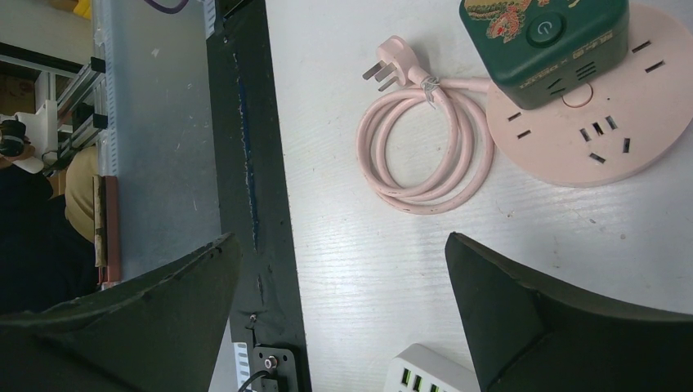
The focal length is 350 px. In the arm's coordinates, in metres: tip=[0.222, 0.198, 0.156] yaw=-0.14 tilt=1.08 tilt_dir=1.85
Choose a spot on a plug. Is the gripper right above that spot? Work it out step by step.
Plug: pixel (398, 61)
Where the gripper would land: (461, 230)
Gap right in the image: about -0.033 m
Gap up in the image: about 0.127 m
Image right, in the arm's axes = (cos(yaw), sin(yaw)) = (cos(-0.14), sin(-0.14)) = (0.990, -0.140)
Image up, in the arm's axes = (-sin(yaw), cos(yaw)) = (0.140, 0.990)
Move = gap right * image right + gap up * image up = -0.033 * (0.990, -0.140) + 0.127 * (0.140, 0.990) = (-0.015, 0.130) m
Goal = tip + move = (0.222, 0.198) + (-0.015, 0.130) = (0.207, 0.328) m
Length of the move = sqrt((-0.015)^2 + 0.130^2) = 0.131 m
Lined up (within 0.02 m)? 0.131 >= 0.02, so no
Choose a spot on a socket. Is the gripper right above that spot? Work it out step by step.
Socket: pixel (587, 140)
Where the gripper would land: (461, 230)
Gap right in the image: about 0.082 m
Gap up in the image: about 0.052 m
Image right, in the arm's axes = (cos(yaw), sin(yaw)) = (cos(-0.14), sin(-0.14)) = (0.990, -0.140)
Image up, in the arm's axes = (-sin(yaw), cos(yaw)) = (0.140, 0.990)
Move = gap right * image right + gap up * image up = 0.082 * (0.990, -0.140) + 0.052 * (0.140, 0.990) = (0.088, 0.040) m
Goal = tip + move = (0.222, 0.198) + (0.088, 0.040) = (0.310, 0.238) m
Length of the move = sqrt(0.088^2 + 0.040^2) = 0.097 m
Lined up (within 0.02 m)? 0.097 >= 0.02, so no
